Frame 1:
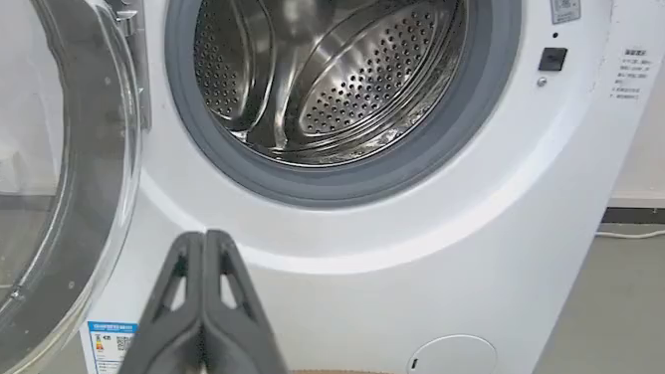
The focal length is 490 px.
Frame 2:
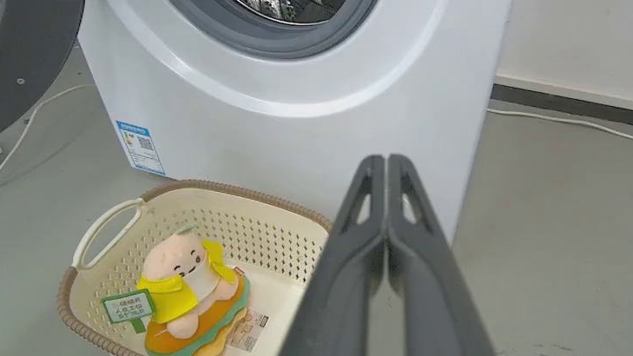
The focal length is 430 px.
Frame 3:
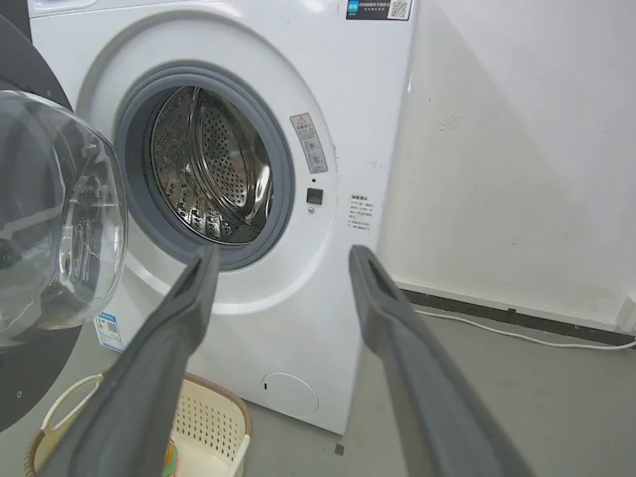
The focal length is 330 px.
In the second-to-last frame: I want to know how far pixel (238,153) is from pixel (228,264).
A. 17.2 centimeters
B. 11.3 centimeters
A

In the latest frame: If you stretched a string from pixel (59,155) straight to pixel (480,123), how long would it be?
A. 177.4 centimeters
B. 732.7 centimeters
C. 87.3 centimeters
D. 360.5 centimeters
C

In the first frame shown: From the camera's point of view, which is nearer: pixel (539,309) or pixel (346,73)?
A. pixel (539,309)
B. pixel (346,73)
A

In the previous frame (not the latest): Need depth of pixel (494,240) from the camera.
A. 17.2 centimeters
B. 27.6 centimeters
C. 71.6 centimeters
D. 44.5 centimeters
C

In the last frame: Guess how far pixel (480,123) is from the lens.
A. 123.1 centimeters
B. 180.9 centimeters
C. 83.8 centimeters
C

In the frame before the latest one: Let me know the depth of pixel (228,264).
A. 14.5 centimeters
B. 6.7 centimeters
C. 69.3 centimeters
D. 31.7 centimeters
C

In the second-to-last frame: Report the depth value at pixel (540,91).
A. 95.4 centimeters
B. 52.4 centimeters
A

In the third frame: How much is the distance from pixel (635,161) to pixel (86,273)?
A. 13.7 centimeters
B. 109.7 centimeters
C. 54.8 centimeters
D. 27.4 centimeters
B

